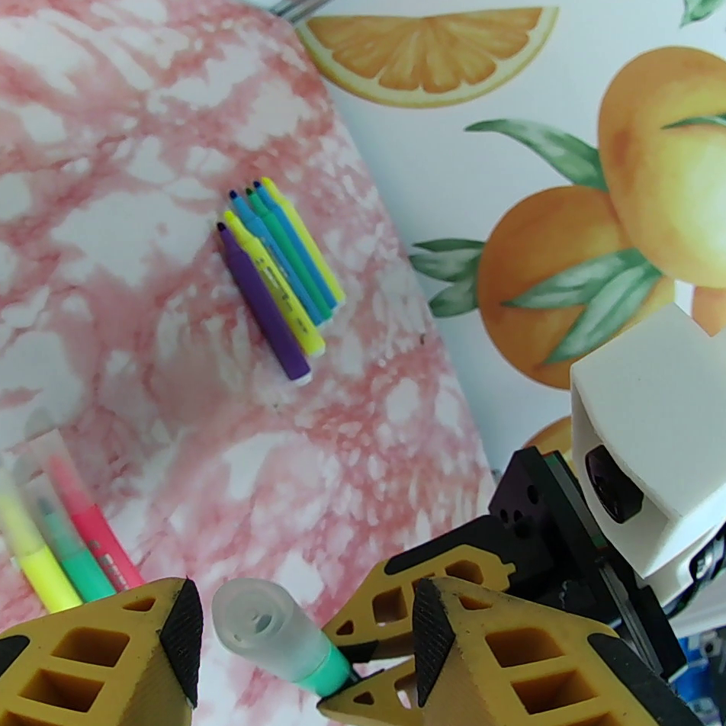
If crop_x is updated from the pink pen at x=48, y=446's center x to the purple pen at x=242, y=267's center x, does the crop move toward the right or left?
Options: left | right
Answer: right
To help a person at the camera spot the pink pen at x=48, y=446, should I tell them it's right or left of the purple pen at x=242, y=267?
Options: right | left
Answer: left
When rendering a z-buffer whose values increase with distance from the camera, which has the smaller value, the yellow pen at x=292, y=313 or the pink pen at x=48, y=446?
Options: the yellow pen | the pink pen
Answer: the pink pen
